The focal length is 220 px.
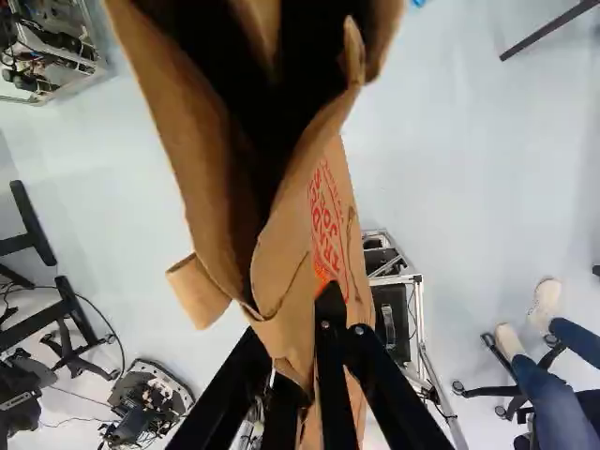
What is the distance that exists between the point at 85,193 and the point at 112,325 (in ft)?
3.293

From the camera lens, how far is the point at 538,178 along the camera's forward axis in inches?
41.96

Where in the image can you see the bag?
(211,156)

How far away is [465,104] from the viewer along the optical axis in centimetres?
100.8

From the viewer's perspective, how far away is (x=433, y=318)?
1343mm

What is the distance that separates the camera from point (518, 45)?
845mm

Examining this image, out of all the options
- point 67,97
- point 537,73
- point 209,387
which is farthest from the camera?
point 67,97

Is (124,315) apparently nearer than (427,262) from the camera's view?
No

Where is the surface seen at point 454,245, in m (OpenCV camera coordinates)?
(0.774, 0.060, 1.199)

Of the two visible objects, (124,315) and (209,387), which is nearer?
(209,387)

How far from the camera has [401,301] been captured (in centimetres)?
74.9

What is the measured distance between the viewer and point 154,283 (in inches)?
59.70

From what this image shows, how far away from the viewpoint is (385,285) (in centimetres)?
71.2

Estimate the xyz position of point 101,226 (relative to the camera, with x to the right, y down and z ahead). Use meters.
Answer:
(-1.348, -0.050, 1.435)

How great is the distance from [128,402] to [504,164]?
9.394ft

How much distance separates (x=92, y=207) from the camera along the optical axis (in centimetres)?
140.3

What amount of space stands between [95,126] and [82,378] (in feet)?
7.238

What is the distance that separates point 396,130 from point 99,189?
174.1 centimetres
